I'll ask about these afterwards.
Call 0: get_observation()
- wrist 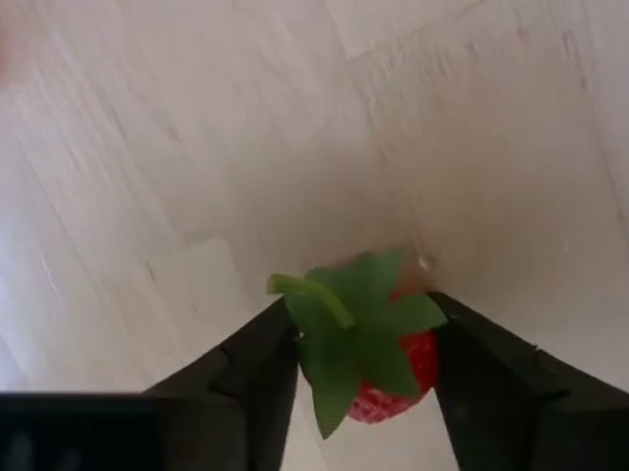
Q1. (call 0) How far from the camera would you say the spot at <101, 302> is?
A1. 12.5 cm

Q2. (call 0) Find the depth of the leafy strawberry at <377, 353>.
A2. 8.9 cm

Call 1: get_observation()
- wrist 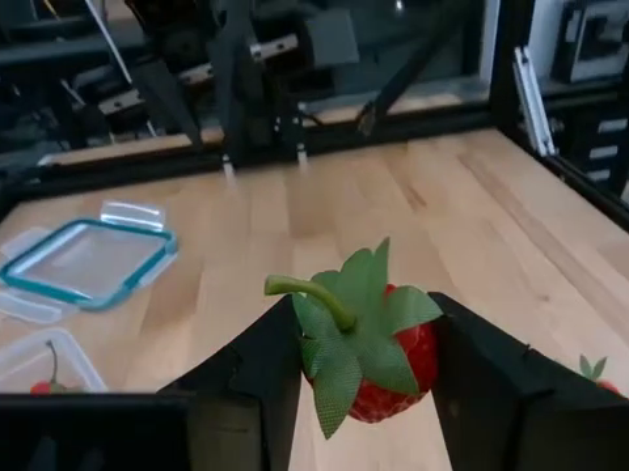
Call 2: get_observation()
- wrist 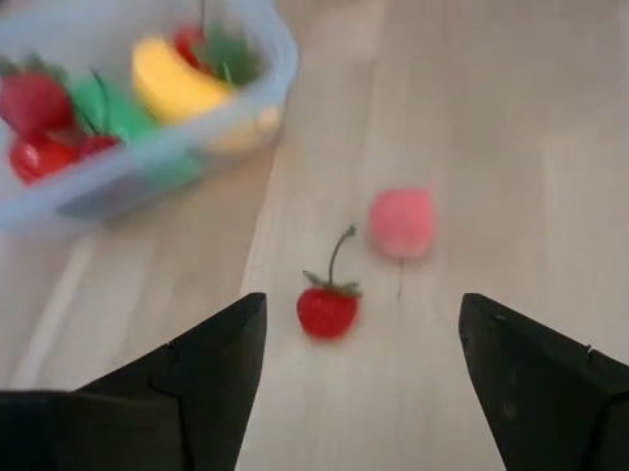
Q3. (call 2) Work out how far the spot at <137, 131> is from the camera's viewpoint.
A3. 21.2 cm

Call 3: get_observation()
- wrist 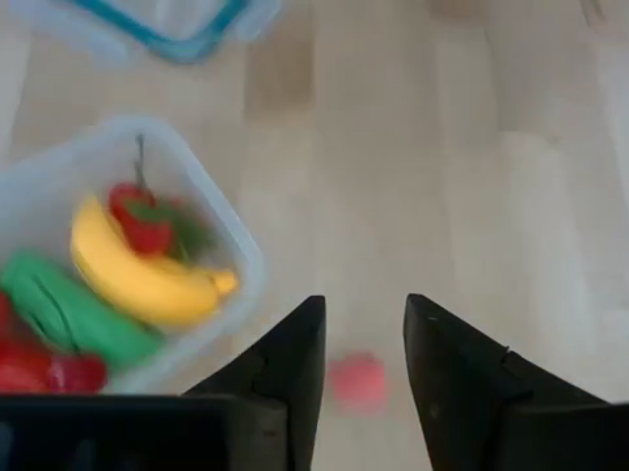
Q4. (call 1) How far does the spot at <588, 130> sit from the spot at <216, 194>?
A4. 57.5 cm

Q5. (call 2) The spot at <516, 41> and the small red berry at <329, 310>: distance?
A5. 20.2 cm

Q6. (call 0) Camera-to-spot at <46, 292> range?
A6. 12.9 cm

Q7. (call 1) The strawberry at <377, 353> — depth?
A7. 8.3 cm

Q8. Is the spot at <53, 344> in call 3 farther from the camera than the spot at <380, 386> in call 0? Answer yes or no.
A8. yes

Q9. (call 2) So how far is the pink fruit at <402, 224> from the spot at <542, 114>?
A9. 11.2 cm

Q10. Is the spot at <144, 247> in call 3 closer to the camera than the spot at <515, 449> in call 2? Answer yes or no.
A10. no

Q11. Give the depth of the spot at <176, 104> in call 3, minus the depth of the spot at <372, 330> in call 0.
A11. 19.5 cm

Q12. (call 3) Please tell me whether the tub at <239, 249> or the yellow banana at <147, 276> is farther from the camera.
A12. the tub

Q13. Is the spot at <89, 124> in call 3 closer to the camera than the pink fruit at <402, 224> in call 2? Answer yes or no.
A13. no

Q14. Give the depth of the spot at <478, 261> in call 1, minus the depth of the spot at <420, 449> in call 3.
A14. 16.0 cm

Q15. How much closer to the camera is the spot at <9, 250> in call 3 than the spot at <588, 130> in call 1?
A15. 40.3 cm

